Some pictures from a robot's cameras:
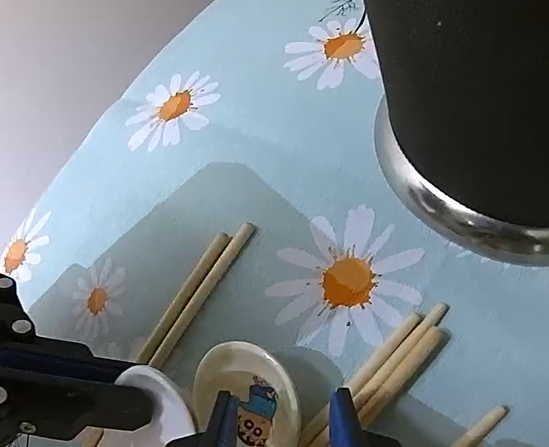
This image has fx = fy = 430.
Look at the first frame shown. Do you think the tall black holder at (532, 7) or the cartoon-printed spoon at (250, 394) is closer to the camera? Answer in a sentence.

Comparing how far the tall black holder at (532, 7) and the cartoon-printed spoon at (250, 394) are from the camera, the nearer is the tall black holder.

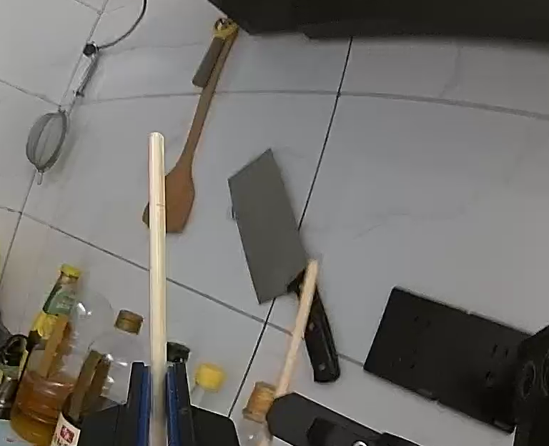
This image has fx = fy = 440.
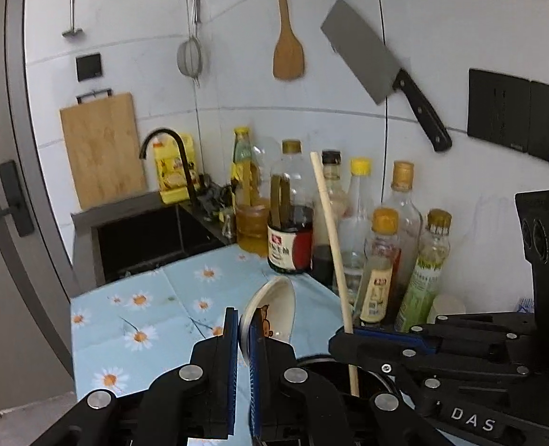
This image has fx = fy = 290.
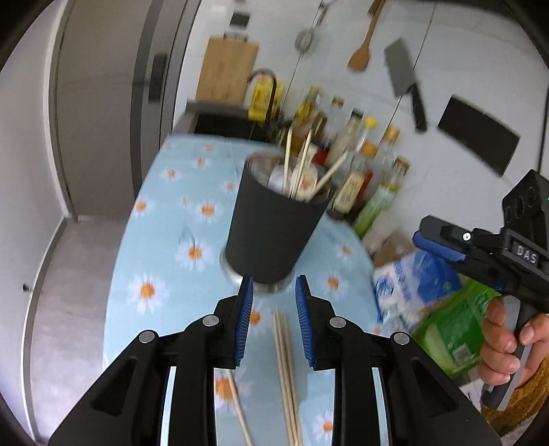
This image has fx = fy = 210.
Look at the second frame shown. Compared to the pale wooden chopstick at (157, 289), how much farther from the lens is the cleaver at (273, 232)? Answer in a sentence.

The cleaver at (273, 232) is more remote from the camera than the pale wooden chopstick at (157, 289) by 40.6 centimeters.

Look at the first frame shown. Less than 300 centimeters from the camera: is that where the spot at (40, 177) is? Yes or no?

Yes.

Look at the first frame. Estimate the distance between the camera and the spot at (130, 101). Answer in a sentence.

In camera coordinates, the spot at (130, 101) has a depth of 26.2 centimeters.

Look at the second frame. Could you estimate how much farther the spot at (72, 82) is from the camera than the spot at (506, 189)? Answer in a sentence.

The depth gap between the spot at (506, 189) and the farther spot at (72, 82) is 61.1 centimeters.

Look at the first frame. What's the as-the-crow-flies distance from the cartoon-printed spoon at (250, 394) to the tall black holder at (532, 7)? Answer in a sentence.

The cartoon-printed spoon at (250, 394) and the tall black holder at (532, 7) are 13.7 centimeters apart.

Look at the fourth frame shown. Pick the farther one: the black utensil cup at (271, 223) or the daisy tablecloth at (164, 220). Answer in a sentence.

Given the black utensil cup at (271, 223) and the daisy tablecloth at (164, 220), the farther one from the lens is the daisy tablecloth.

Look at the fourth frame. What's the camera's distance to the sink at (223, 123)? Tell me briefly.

The scene depth at the sink at (223, 123) is 97.9 centimeters.

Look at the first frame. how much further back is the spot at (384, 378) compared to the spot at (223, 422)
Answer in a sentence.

The camera's distance to the spot at (384, 378) is greater than its distance to the spot at (223, 422) by 2.8 centimeters.

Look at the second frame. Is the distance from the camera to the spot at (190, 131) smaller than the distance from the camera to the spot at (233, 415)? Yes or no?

No.

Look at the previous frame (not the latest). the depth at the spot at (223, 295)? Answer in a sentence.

From the lens, the spot at (223, 295) is about 53.2 centimeters away.

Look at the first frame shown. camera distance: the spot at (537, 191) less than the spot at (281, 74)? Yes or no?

Yes.

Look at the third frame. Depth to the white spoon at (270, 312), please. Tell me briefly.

The depth of the white spoon at (270, 312) is 13.4 centimeters.

